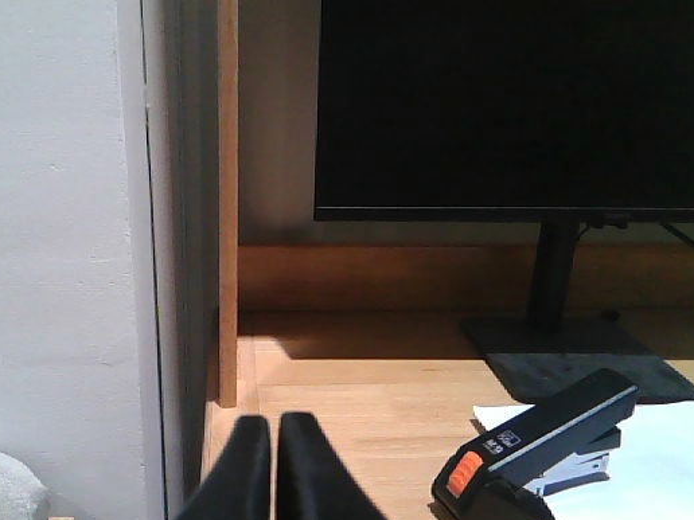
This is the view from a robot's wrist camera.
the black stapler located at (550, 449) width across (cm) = 6.2
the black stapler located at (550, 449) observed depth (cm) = 43.8
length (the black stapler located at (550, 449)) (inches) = 5.6
